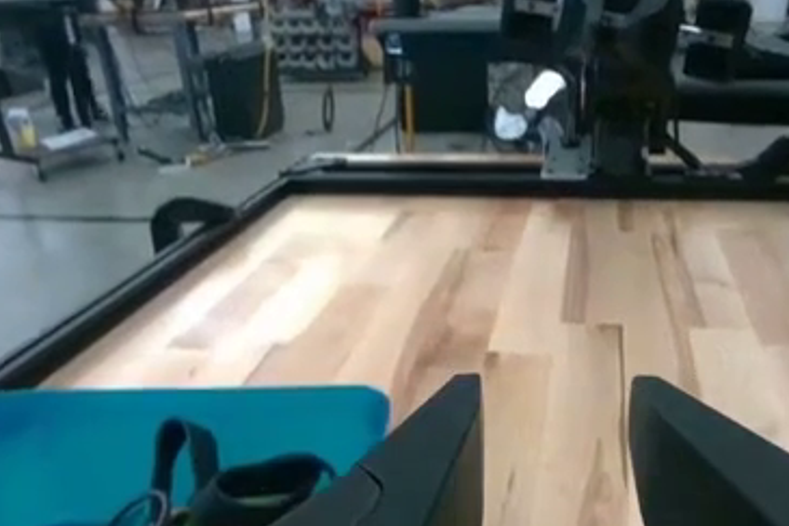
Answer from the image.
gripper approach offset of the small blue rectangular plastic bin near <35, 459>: 160 millimeters
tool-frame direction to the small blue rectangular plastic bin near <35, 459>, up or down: down
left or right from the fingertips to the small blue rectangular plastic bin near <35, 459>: left
